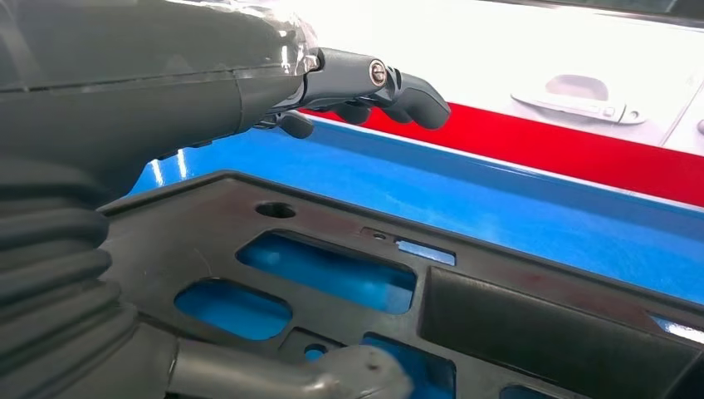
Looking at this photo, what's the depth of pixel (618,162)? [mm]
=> 274 mm.
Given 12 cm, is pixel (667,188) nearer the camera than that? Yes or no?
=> No.
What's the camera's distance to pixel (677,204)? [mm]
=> 271 mm.
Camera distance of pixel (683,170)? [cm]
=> 26.2 cm.
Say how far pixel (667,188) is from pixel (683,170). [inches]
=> 0.6 in.
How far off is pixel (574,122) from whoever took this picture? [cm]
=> 55.0 cm.
